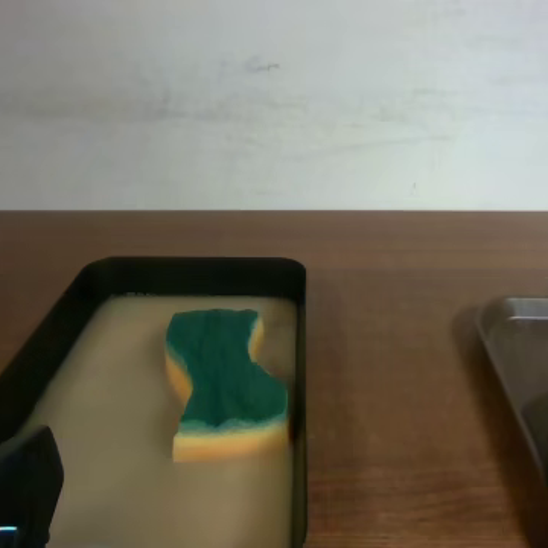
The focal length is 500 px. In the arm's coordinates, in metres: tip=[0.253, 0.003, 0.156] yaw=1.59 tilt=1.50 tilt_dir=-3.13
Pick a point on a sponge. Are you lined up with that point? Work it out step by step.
Sponge: at (233, 425)
Going straight down, the gripper lands: below the picture
Offset right in the picture ≈ -0.039 m
Offset up in the picture ≈ 0.134 m
Picture right, in the arm's axes = (cos(yaw), sin(yaw)) = (cos(1.59), sin(1.59)) = (-0.019, 1.000)
Picture up, in the arm's axes = (-sin(yaw), cos(yaw)) = (-1.000, -0.019)
Move = offset right × picture right + offset up × picture up = -0.039 × (-0.019, 1.000) + 0.134 × (-1.000, -0.019) = (-0.133, -0.042) m
Goal = tip + move = (0.253, 0.003) + (-0.133, -0.042) = (0.120, -0.039) m
Length of the move = √((-0.133)² + (-0.042)²) = 0.139 m
Lined up (within 0.02 m)? 0.139 ≥ 0.02, so no
